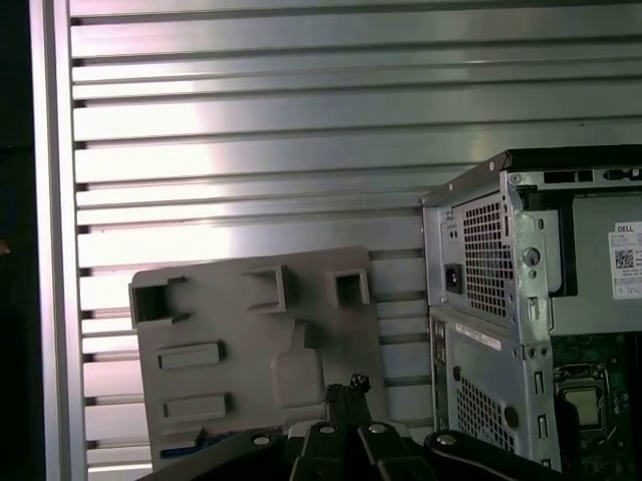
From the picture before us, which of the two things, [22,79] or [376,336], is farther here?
[22,79]

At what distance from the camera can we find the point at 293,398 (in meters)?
0.224

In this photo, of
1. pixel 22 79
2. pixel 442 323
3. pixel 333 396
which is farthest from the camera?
pixel 22 79

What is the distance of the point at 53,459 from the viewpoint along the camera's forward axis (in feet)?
1.182

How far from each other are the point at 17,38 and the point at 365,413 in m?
1.535

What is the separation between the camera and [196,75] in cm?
37.7

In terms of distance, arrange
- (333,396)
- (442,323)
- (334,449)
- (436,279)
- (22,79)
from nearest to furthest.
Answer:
(334,449), (333,396), (442,323), (436,279), (22,79)

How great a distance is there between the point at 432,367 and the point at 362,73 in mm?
283

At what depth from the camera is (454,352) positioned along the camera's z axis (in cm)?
30.3

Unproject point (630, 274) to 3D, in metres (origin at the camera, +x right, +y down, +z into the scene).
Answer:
(0.173, 0.016, 0.218)

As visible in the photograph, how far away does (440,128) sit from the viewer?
1.247 feet

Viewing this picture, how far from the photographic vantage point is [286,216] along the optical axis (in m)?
0.373

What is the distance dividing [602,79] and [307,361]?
1.307 ft

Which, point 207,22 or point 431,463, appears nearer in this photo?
point 431,463

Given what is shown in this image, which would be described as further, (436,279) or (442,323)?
(436,279)

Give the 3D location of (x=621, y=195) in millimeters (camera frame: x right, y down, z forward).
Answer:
(168, -28, 219)

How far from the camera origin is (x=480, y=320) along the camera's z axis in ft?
0.917

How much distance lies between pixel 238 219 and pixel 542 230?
0.255 metres

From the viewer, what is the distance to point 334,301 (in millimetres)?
327

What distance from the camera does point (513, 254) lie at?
20.5 centimetres

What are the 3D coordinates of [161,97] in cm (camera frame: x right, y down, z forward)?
(-15.1, -14.1, 37.6)

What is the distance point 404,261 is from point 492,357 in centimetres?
14.8

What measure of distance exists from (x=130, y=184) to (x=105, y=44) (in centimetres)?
13.8
